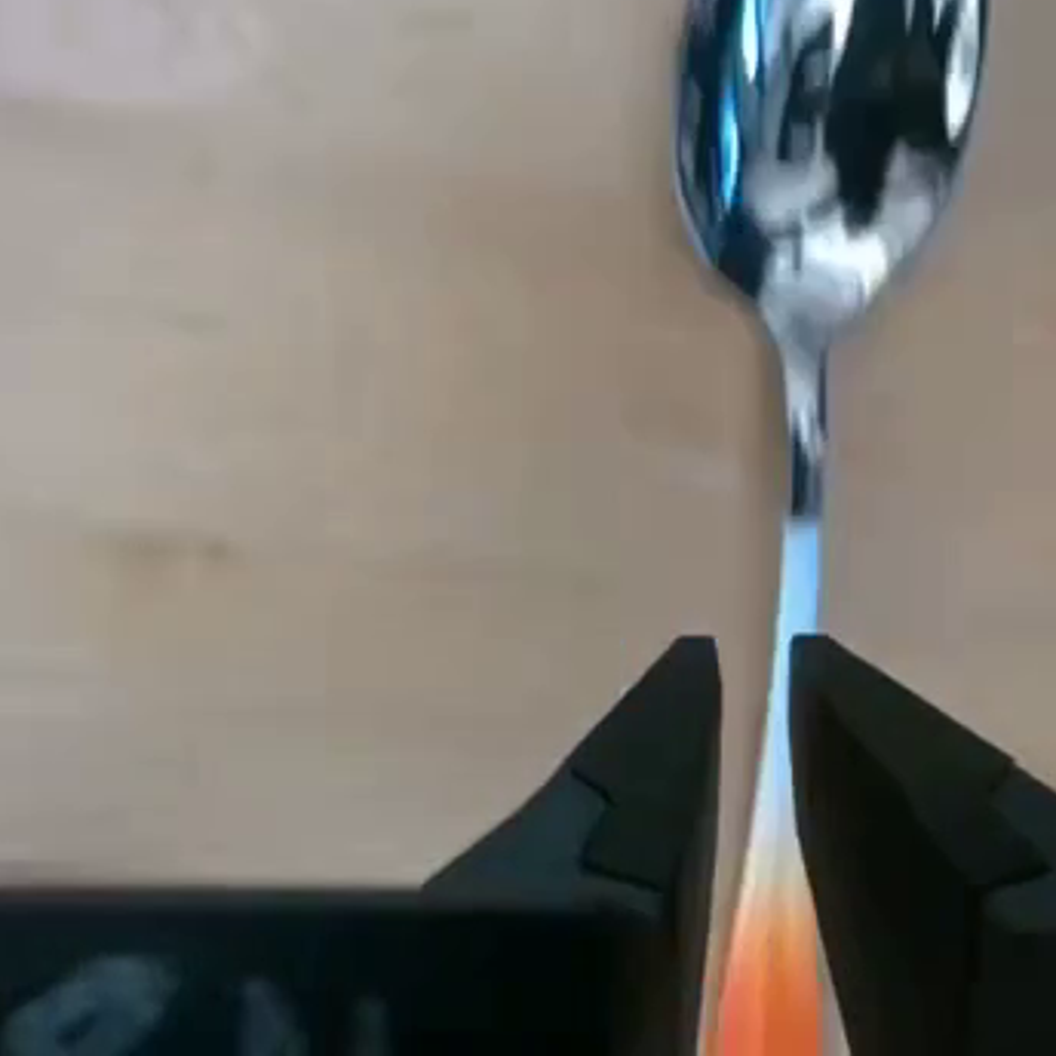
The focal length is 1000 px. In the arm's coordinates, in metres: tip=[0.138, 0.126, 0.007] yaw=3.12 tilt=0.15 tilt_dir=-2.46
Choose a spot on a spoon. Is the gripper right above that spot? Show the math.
Spoon: at (830, 32)
Going straight down, the gripper lands at: (737, 613)
Gap right in the picture ≈ 0.008 m
Gap up in the picture ≈ 0.067 m
Picture right, in the arm's axes = (cos(yaw), sin(yaw)) = (cos(3.12), sin(3.12)) = (-1.000, 0.022)
Picture up, in the arm's axes = (-sin(yaw), cos(yaw)) = (-0.022, -1.000)
Move = gap right × picture right + gap up × picture up = 0.008 × (-1.000, 0.022) + 0.067 × (-0.022, -1.000) = (-0.009, -0.067) m
Goal = tip + move = (0.138, 0.126) + (-0.009, -0.067) = (0.129, 0.059) m
Distance to move = √((-0.009)² + (-0.067)²) = 0.068 m
Lined up (within 0.02 m)? 0.068 ≥ 0.02, so no
